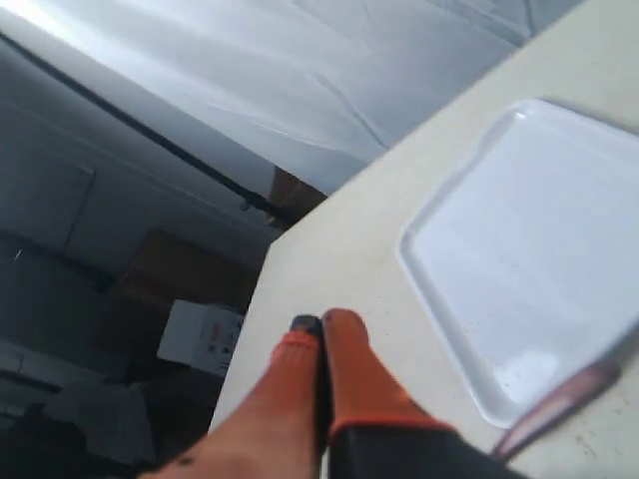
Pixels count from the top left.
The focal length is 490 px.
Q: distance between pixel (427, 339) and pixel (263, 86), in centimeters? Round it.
57 centimeters.
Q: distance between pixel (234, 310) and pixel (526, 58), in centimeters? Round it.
133 centimeters.
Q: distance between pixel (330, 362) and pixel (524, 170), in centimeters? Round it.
37 centimeters.
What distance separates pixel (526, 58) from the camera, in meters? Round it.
0.51 meters.
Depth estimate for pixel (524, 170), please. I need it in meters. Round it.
0.41 meters.
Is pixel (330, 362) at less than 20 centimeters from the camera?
Yep.
